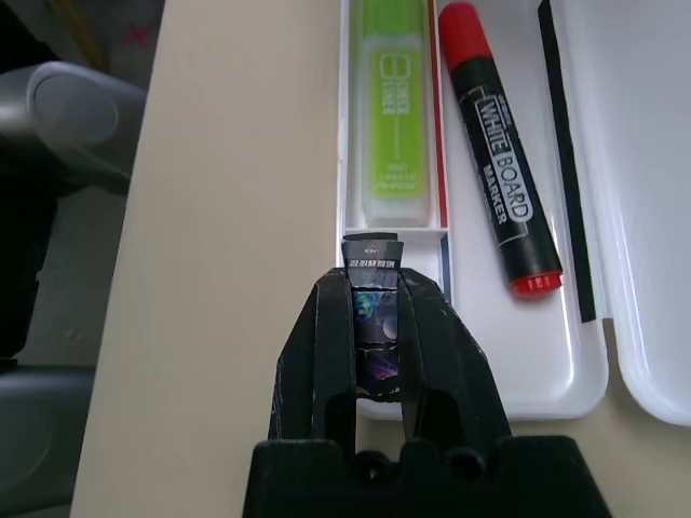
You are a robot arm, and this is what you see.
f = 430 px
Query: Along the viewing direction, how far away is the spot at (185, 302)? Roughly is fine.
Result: 16 cm
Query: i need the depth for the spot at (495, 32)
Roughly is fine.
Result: 18 cm
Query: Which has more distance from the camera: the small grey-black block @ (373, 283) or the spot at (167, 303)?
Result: the spot at (167, 303)
